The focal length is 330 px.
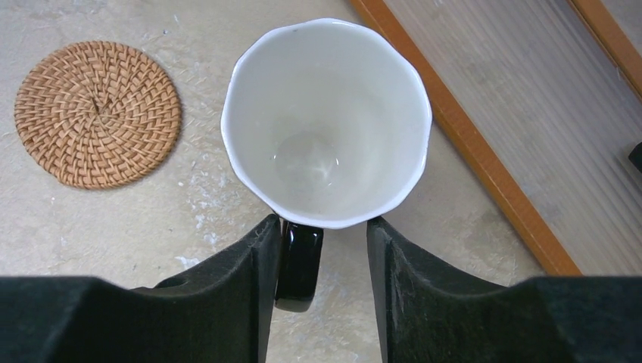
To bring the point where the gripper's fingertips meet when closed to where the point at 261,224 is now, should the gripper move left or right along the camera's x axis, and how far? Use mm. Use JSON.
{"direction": "left", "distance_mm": 24}

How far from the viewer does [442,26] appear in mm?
268

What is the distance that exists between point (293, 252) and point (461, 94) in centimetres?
20.1

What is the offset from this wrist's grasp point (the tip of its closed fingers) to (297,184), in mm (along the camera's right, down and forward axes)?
(-18, -17, 68)

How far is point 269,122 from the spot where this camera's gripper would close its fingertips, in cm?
6.4

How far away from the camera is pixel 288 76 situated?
0.158 meters

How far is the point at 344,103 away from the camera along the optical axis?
182 millimetres

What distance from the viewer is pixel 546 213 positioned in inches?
10.40

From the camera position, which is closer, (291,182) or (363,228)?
(291,182)

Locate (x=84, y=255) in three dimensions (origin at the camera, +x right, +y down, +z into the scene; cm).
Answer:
(-15.4, 4.4, 20.6)

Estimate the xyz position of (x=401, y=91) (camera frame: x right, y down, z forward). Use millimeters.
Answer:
(34, -44, 150)

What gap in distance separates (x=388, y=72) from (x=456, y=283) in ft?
0.353

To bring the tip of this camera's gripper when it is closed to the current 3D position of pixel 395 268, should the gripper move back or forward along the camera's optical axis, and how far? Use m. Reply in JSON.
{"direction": "back", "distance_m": 0.060}

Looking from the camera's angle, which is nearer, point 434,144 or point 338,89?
point 338,89

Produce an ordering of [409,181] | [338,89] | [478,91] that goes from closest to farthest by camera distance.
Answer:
[409,181] → [338,89] → [478,91]

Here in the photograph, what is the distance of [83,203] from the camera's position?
21.0 centimetres

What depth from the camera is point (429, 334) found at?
0.202ft

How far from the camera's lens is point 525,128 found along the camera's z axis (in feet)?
0.884

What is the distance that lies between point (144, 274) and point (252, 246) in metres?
0.150

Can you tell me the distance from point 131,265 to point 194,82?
130mm

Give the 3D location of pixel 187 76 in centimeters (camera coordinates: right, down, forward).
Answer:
(-9.8, -7.8, 23.0)

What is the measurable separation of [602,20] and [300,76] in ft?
0.938

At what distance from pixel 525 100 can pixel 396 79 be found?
0.183 m

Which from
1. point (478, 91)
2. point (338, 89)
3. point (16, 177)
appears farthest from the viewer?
point (478, 91)

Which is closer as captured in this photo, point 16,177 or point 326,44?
point 326,44

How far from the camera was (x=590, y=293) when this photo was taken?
0.110 feet

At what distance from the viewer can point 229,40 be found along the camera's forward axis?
0.238 m
